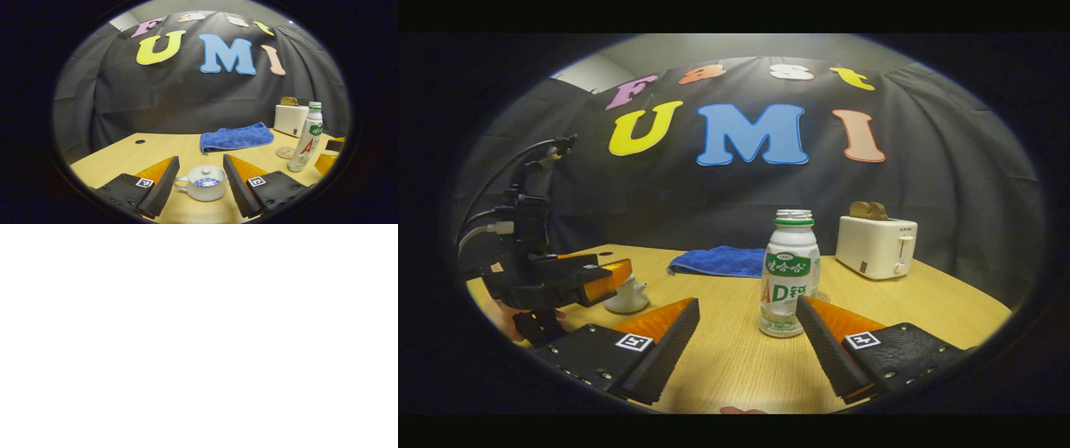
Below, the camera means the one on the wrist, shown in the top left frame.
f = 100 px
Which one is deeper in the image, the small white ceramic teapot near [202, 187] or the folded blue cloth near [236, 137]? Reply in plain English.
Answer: Checking the folded blue cloth near [236, 137] against the small white ceramic teapot near [202, 187], the farther from the camera turns out to be the folded blue cloth.
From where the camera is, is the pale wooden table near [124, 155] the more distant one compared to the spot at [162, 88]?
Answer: No
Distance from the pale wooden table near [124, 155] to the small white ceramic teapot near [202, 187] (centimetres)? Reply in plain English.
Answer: The segment joining the small white ceramic teapot near [202, 187] and the pale wooden table near [124, 155] has a length of 37.8 cm.
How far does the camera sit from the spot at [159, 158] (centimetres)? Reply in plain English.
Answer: The z-distance from the camera to the spot at [159, 158] is 31.6 cm.
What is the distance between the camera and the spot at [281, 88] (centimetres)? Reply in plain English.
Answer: The spot at [281, 88] appears at a camera distance of 51.6 cm.
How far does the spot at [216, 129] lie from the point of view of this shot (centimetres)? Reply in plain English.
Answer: The distance between the camera and the spot at [216, 129] comes out to 57.6 cm.
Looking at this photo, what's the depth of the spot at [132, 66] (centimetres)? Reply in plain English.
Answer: Looking through the camera, the spot at [132, 66] is about 46.4 cm away.
